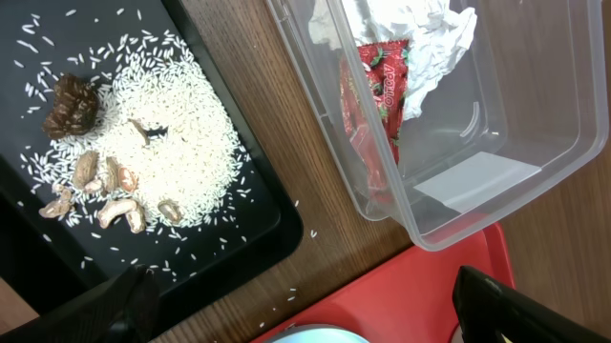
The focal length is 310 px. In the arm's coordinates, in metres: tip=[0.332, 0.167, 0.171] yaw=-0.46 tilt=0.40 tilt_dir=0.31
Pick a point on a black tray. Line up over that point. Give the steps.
Black tray: pixel (43, 263)
Spot straight below the gripper: (243, 174)
Gap right in the image ≈ -0.152 m
Gap up in the image ≈ -0.062 m
Image right, in the arm's axes = (cos(yaw), sin(yaw)) = (cos(-0.46), sin(-0.46)) = (0.896, -0.444)
Image up, in the arm's axes = (-sin(yaw), cos(yaw)) = (0.444, 0.896)
Move = gap right × image right + gap up × image up = -0.152 × (0.896, -0.444) + (-0.062) × (0.444, 0.896) = (-0.164, 0.012) m
Goal = tip + move = (0.332, 0.167) + (-0.164, 0.012) = (0.168, 0.179) m
Length of the move = √((-0.164)² + 0.012²) = 0.164 m
Lined up to begin with (within 0.02 m)? 0.164 ≥ 0.02, so no
